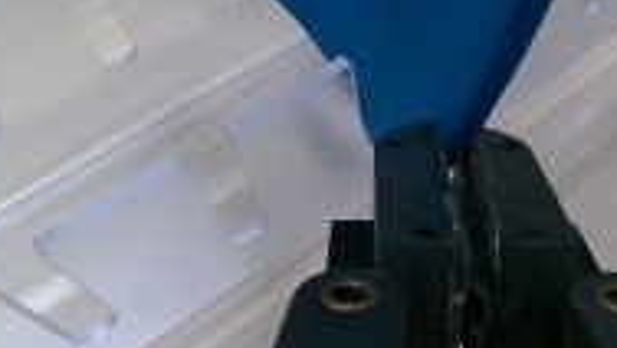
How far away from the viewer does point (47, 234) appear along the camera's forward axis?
13.0 cm

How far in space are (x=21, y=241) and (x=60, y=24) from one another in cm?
6.2

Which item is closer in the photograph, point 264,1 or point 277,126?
point 277,126

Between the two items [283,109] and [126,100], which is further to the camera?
[126,100]

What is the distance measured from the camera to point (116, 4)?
7.33 inches

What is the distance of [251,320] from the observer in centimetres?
18.7

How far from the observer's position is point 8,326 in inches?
5.50

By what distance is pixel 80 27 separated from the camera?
0.605 feet

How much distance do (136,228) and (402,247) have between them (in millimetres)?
73

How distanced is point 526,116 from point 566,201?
0.101 ft

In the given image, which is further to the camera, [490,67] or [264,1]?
[264,1]

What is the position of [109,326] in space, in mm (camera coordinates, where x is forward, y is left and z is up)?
(164, 43, -33)

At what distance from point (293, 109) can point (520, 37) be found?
0.053 m

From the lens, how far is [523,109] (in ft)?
0.696

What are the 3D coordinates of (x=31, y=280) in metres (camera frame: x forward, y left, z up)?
(0.198, 0.072, -0.028)

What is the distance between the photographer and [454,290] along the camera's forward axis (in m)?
0.083

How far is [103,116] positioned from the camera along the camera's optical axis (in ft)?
0.686

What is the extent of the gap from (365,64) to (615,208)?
92mm

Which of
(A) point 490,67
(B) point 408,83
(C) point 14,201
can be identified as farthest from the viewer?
(C) point 14,201

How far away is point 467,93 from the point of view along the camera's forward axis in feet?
0.385

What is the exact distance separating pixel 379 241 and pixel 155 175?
62 millimetres

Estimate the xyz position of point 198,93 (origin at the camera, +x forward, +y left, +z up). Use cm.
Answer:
(22.2, 3.3, 2.5)

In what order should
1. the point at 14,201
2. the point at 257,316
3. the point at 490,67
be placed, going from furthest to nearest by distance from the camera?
1. the point at 14,201
2. the point at 257,316
3. the point at 490,67
